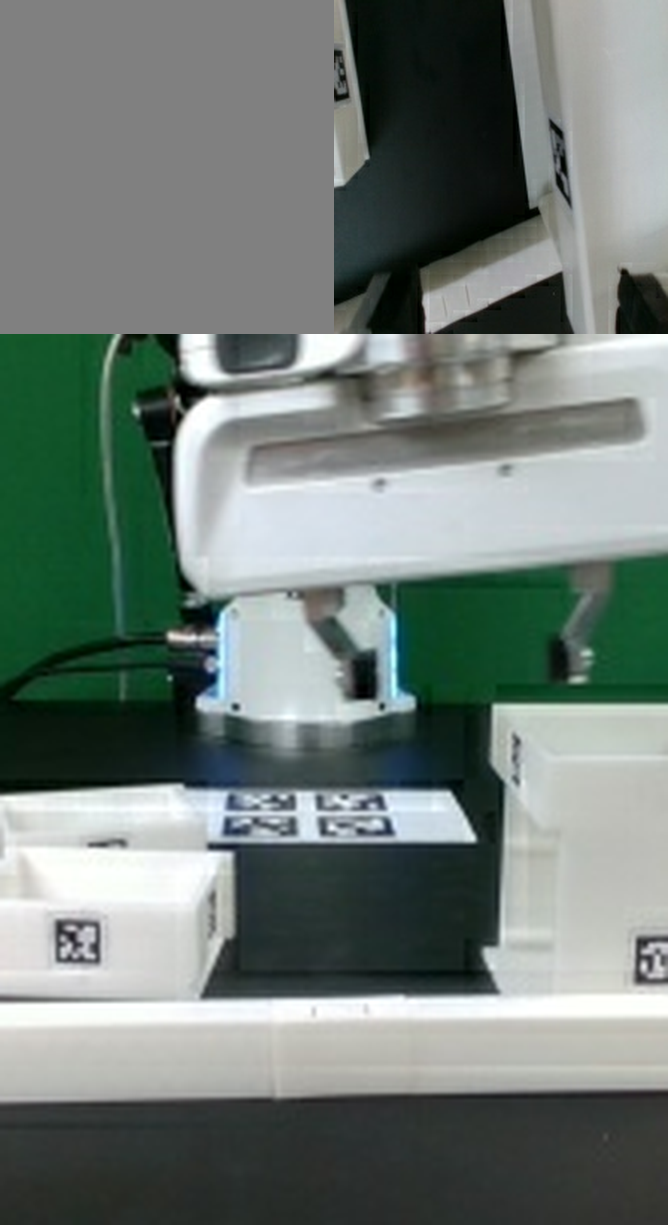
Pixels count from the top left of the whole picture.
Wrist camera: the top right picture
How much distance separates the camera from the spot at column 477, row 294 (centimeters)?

About 21.3 centimeters from the camera.

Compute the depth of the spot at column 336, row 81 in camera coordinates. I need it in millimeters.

Somewhere near 184 millimeters.

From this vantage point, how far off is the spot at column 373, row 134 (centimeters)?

The camera is 20.5 centimeters from the spot at column 373, row 134.

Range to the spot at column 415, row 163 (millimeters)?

The camera is 212 millimeters from the spot at column 415, row 163.

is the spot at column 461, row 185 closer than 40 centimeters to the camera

yep

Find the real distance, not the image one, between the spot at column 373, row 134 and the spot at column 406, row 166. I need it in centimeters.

They're about 3.0 centimeters apart.

